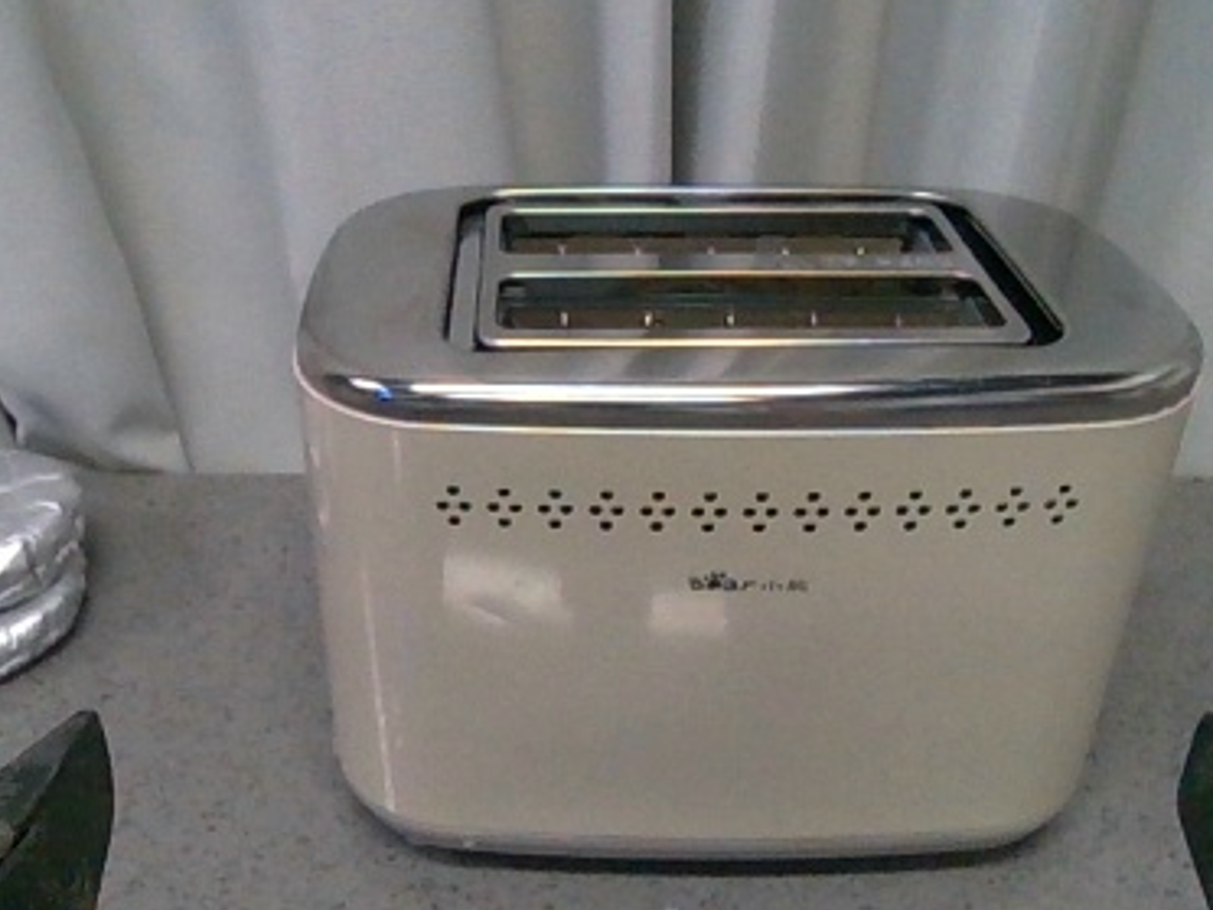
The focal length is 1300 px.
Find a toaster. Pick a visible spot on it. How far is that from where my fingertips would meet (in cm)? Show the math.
Where the fingertips would meet: pixel (618, 747), depth ≈ 10.0 cm
Toaster: pixel (735, 507), depth ≈ 33.4 cm
Ahead = object depth − fingertip depth = 33.4 − 10.0 = 23.4 cm
Right of the fingertips ≈ 4.8 cm
Down from the fingertips ≈ -0.9 cm
Straight-line distance = √(ahead² + right² + down²) = √(23.4² + 4.8² + (-0.9)²) = 23.9 cm
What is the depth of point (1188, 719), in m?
0.476
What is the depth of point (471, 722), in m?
0.377
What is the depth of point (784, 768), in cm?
38.4
